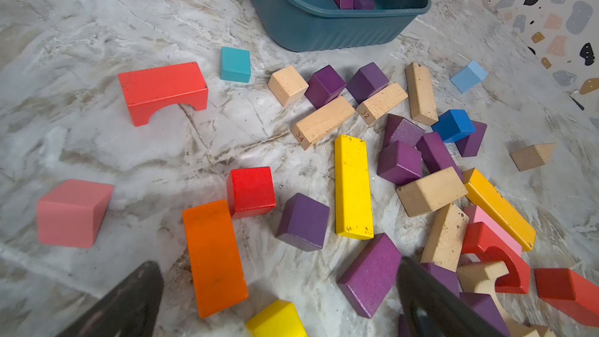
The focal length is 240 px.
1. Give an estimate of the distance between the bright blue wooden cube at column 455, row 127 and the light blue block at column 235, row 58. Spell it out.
Twenty-six centimetres
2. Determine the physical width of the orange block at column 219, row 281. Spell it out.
Three centimetres
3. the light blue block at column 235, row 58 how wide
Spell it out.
Three centimetres
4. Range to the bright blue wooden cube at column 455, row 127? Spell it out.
Twenty-eight centimetres
